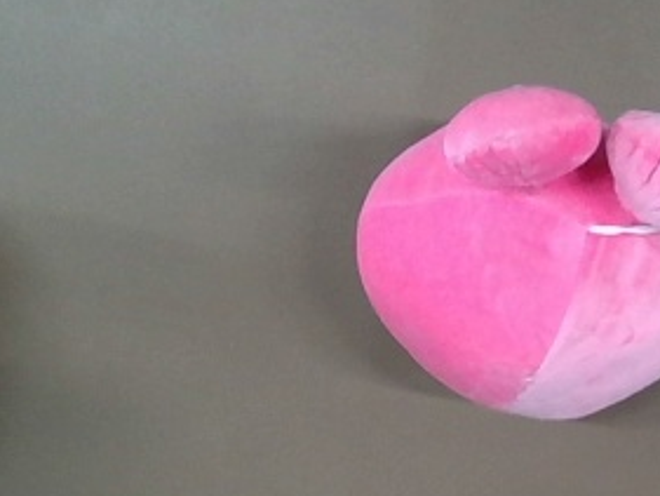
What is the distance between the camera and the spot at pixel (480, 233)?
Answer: Approximately 0.396m
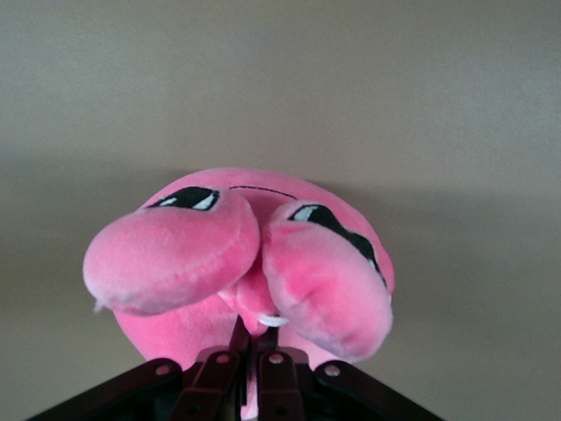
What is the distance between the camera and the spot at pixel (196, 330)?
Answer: Approximately 0.154m
